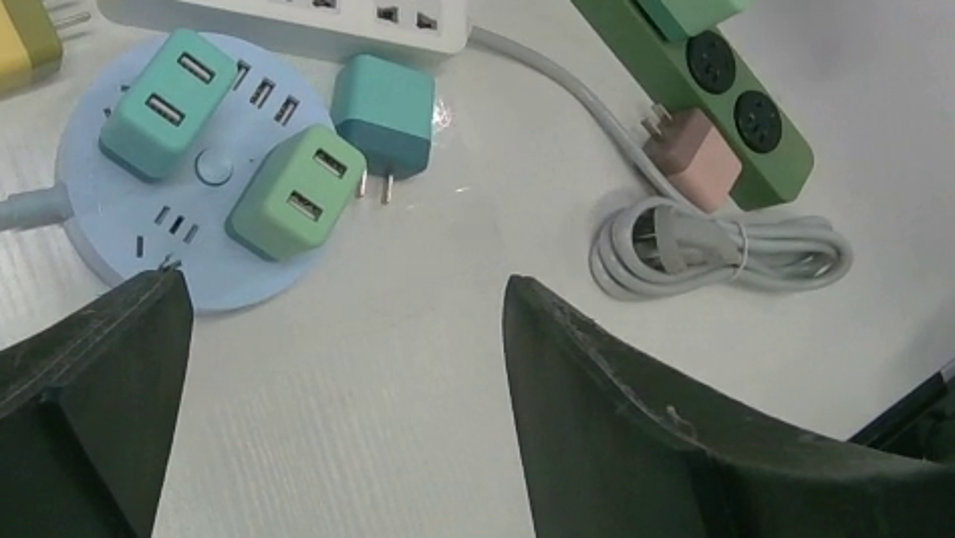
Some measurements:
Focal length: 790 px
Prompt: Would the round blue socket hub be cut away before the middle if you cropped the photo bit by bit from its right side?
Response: no

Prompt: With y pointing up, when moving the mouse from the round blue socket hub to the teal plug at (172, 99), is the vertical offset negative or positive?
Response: positive

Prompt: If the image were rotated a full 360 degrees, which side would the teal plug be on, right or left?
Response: left

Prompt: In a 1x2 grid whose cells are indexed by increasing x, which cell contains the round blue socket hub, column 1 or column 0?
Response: column 0

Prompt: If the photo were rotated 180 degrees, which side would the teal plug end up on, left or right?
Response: right

